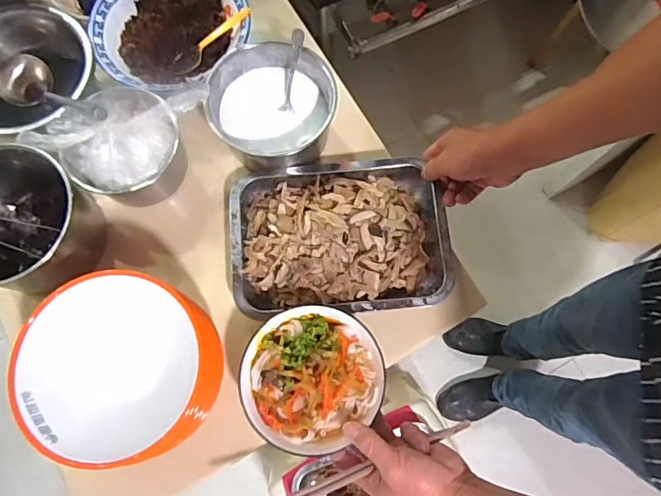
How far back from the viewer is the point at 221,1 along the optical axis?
25.35 inches

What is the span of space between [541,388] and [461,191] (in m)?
0.681

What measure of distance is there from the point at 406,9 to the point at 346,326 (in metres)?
0.967

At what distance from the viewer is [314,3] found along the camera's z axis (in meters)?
1.190

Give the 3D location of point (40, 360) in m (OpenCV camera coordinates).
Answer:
(-0.277, 0.108, 0.480)

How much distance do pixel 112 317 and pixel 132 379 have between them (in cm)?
7.0

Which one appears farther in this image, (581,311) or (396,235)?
(581,311)

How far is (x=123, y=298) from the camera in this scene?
51.9 cm

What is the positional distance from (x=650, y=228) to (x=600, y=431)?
0.715 m

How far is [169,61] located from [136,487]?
50.6 centimetres

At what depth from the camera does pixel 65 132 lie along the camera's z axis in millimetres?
540

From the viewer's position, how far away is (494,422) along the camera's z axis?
1220 mm

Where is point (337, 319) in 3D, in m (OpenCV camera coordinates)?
(0.008, 0.077, 0.526)

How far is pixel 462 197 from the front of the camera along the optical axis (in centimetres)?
56.9

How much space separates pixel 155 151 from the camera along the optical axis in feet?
1.834

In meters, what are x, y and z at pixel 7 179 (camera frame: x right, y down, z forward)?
(-0.354, -0.075, 0.549)

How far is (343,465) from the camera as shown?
49.7 cm

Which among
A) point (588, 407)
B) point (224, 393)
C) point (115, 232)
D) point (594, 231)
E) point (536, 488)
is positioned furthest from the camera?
point (594, 231)

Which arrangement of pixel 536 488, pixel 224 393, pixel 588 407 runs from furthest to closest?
pixel 536 488, pixel 588 407, pixel 224 393

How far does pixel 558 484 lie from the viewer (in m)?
1.170

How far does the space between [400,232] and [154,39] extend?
15.74 inches

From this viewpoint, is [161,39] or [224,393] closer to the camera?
[224,393]

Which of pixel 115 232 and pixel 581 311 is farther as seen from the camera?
pixel 581 311
